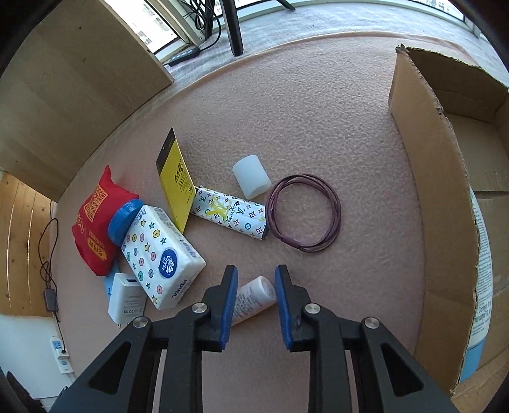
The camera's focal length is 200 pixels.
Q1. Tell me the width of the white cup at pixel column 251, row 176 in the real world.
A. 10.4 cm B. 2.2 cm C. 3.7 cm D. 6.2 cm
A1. B.

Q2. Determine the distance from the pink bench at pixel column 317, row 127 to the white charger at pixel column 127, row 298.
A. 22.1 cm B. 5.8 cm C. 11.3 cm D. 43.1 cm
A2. A.

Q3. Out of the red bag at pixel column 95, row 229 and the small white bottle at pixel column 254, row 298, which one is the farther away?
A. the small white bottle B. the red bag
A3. B.

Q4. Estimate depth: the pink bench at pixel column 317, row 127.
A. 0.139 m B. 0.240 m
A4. A.

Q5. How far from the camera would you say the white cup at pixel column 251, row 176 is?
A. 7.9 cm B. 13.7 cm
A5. B.

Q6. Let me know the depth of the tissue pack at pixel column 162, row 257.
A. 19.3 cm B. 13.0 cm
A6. B.

